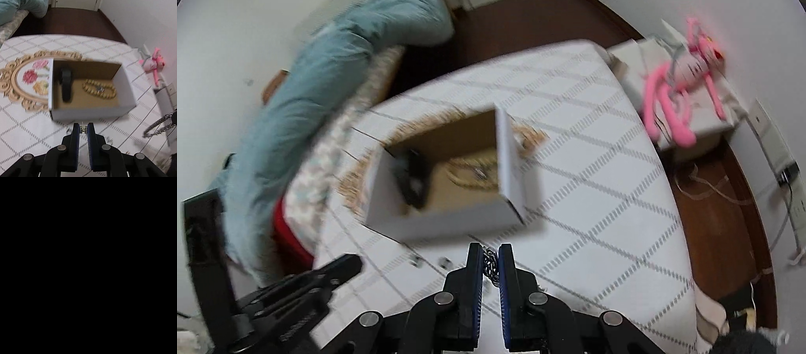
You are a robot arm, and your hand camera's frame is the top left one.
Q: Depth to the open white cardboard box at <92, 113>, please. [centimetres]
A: 21.3 centimetres.
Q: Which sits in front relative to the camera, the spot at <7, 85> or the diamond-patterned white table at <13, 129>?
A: The diamond-patterned white table at <13, 129>.
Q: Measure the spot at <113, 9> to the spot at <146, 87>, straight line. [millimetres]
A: 1641 millimetres.
